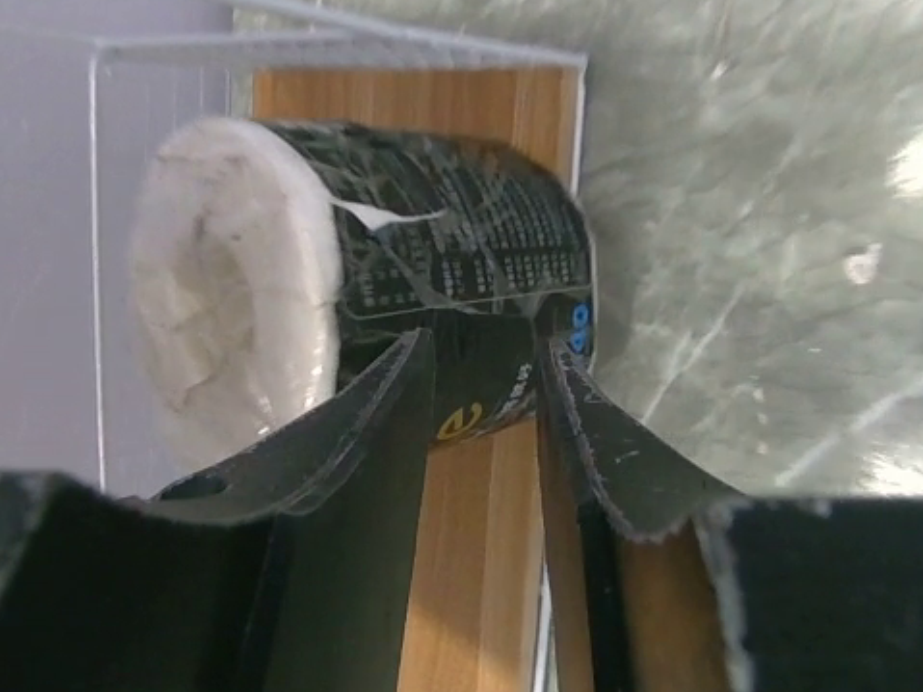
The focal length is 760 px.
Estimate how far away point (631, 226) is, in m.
0.243
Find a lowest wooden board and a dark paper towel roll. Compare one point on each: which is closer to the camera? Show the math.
Lowest wooden board: at (471, 627), depth: about 29.0 cm
Dark paper towel roll: at (295, 245), depth: about 15.9 cm
Comparison: 15.9 < 29.0
Closer to the camera: dark paper towel roll
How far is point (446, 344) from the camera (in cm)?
18.2
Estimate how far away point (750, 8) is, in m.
0.211
